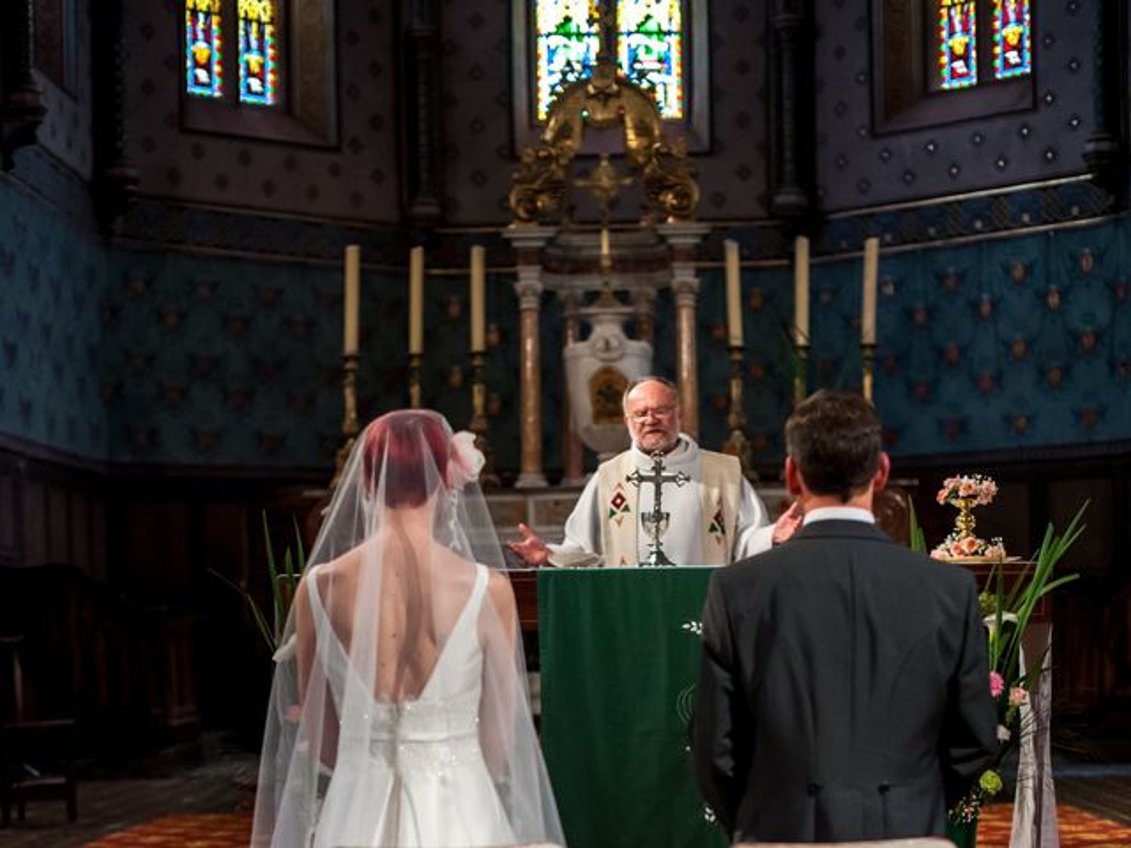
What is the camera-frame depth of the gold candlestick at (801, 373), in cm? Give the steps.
Opposite edges: (801, 344), (800, 402)
Real span across the view ~ 33.8 cm
Span in pixels = sqrt((801 - 800)**2 + (402 - 344)**2) = 58 px
Focal length ~ 2080 px
Distance from the camera = focal length * real span / span in pixels = 2080 * 33.8 / 58 = 1212.1 cm
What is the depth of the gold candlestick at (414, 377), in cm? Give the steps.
Opposite edges: (415, 354), (415, 408)
Real span across the view ~ 32.1 cm
Span in pixels = 408 - 354 = 54 px
Distance from the camera = focal length * real span / span in pixels = 2080 * 32.1 / 54 = 1236.4 cm
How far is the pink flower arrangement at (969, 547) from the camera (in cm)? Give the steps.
Opposite edges: (931, 551), (1006, 551)
Real span across the view ~ 26.7 cm
Span in pixels = 1006 - 931 = 75 px
Distance from the camera = focal length * real span / span in pixels = 2080 * 26.7 / 75 = 740.5 cm
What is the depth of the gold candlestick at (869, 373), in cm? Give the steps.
Opposite edges: (869, 343), (866, 399)
Real span across the view ~ 31.5 cm
Span in pixels = sqrt((869 - 866)**2 + (399 - 343)**2) = 56 px
Distance from the camera = focal length * real span / span in pixels = 2080 * 31.5 / 56 = 1170.0 cm
